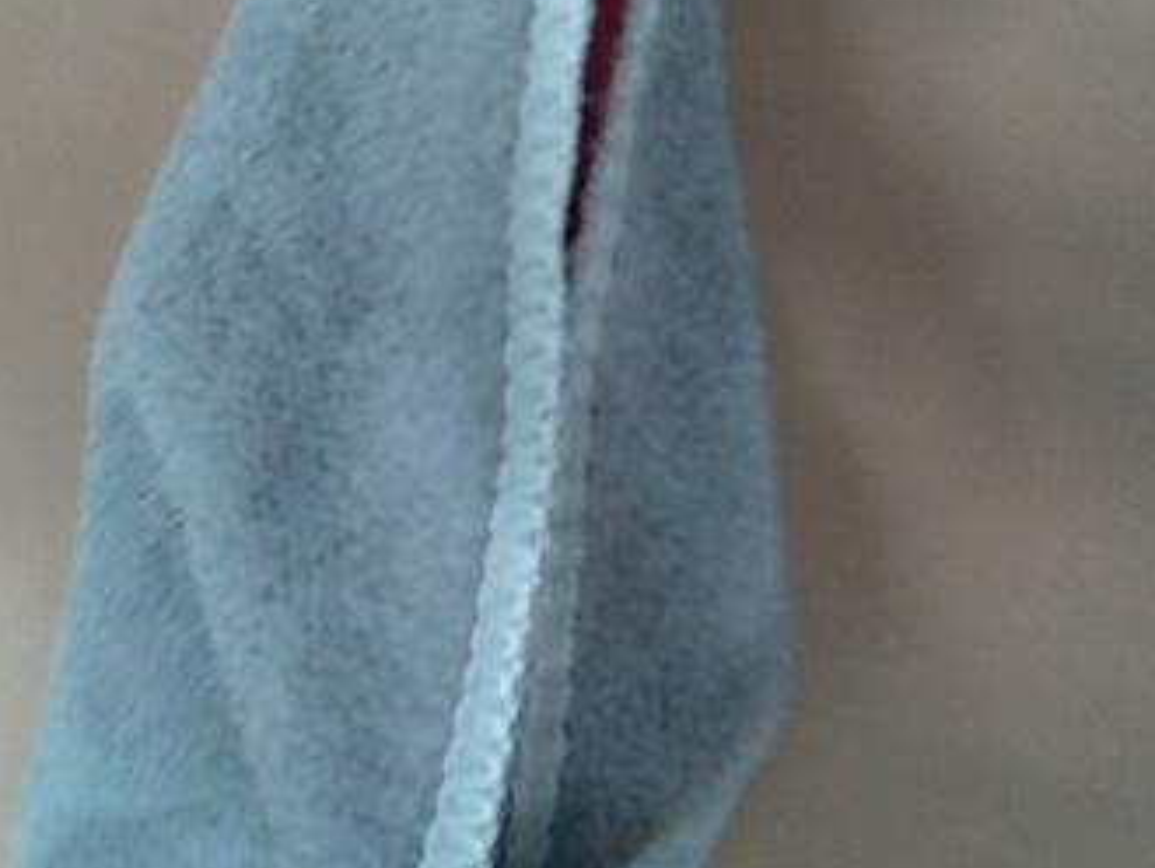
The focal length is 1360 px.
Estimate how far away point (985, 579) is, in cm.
15.9
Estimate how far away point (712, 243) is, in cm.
15.2
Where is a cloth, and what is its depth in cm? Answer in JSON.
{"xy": [425, 652], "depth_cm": 12.4}
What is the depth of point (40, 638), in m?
0.210
